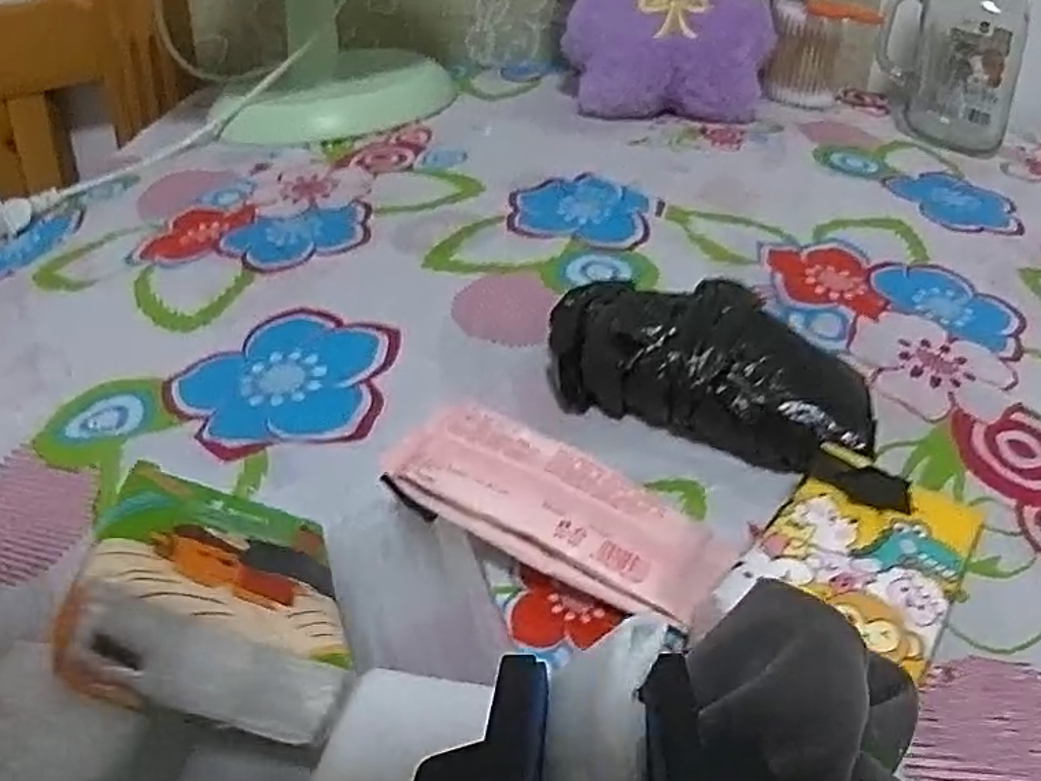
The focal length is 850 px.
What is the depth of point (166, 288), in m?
0.34
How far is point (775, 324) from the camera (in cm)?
26.3
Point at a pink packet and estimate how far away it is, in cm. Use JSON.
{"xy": [523, 490], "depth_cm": 21.5}
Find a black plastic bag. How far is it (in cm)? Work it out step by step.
Location: (705, 367)
Opposite edges: (552, 318), (871, 409)
Size in the image = √((871 - 552)² + (409 - 318)²) = 332 px
Physical size ≈ 10.6 cm
Depth = focal length × physical size / size in the image = 850 × 10.6 / 332 = 27.1 cm
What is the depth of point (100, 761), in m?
0.13
